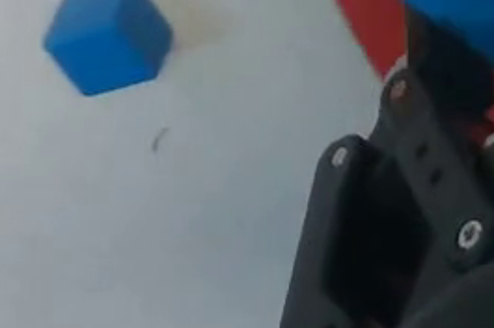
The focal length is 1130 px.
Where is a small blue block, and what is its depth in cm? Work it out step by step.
Pixel: (107, 38)
Edge pixels: (63, 70), (154, 5)
Size in pixels = √((154 − 63)² + (70 − 5)²) = 112 px
Real size ≈ 3.9 cm
Depth = focal length × real size ÷ size in pixels = 1130 × 3.9 ÷ 112 = 39.3 cm
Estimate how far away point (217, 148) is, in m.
0.46
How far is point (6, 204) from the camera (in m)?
0.49
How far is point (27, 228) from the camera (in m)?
0.51
